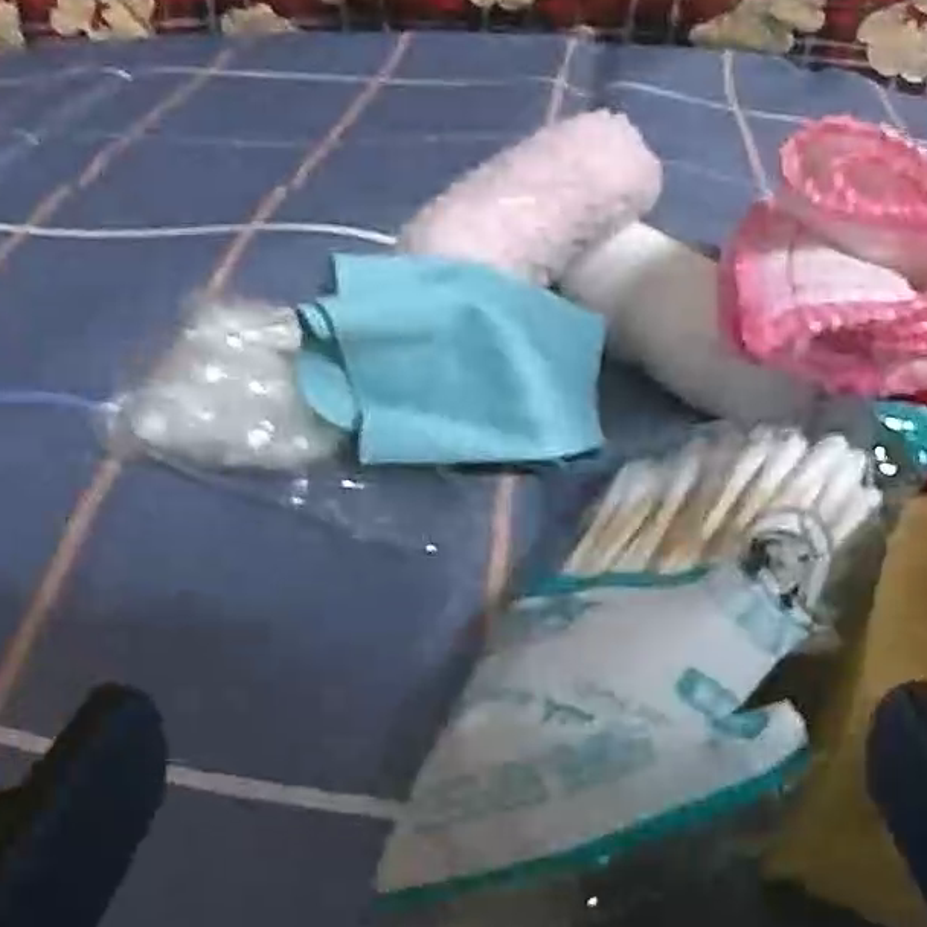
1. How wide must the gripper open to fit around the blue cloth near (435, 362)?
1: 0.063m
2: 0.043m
2
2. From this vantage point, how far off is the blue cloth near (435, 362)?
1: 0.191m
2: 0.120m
1
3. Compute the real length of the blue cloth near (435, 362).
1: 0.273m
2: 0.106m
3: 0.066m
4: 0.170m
3
